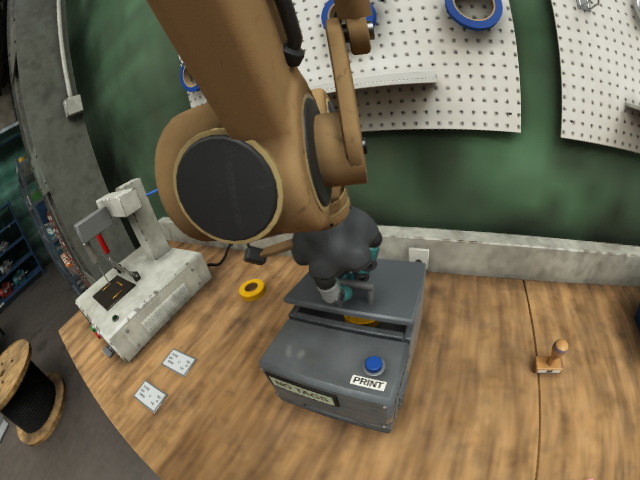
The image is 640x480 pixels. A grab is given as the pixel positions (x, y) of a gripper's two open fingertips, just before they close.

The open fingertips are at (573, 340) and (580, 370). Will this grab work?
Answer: No

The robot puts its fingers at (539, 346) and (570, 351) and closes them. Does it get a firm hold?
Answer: Yes

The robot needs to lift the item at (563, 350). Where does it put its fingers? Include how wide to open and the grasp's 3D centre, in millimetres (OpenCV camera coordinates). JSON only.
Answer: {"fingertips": [[538, 352], [571, 355]], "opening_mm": 74, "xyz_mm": [403, 195, 301]}

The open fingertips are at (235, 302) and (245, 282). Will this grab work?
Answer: No

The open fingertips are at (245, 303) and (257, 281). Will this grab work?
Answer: Yes

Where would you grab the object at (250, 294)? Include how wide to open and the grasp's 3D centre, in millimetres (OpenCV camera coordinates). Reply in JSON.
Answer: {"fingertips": [[238, 298], [269, 285]], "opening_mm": 90, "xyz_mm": [-176, 138, 688]}

